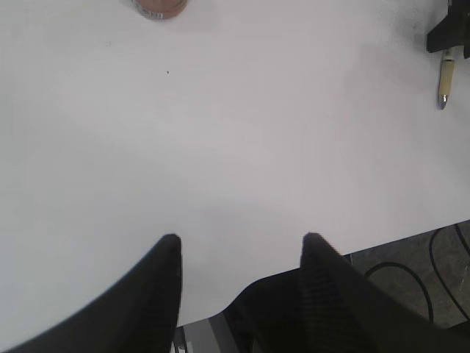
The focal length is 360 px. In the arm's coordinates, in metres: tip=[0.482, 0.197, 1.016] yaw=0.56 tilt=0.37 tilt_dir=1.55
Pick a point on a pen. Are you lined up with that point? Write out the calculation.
Pen: at (448, 62)
Going straight down, the gripper lands at: (187, 180)
Offset right in the image: about 0.291 m
Offset up in the image: about 0.129 m
Image right, in the arm's axes = (cos(yaw), sin(yaw)) = (cos(0.56), sin(0.56)) = (0.847, 0.531)
Image up, in the arm's axes = (-sin(yaw), cos(yaw)) = (-0.531, 0.847)
Move = offset right * image right + offset up * image up = 0.291 * (0.847, 0.531) + 0.129 * (-0.531, 0.847) = (0.178, 0.264) m
New position = tip + move = (0.482, 0.197) + (0.178, 0.264) = (0.660, 0.461) m
Distance to move = sqrt(0.178^2 + 0.264^2) = 0.318 m
Lined up (within 0.02 m)? 0.318 >= 0.02, so no
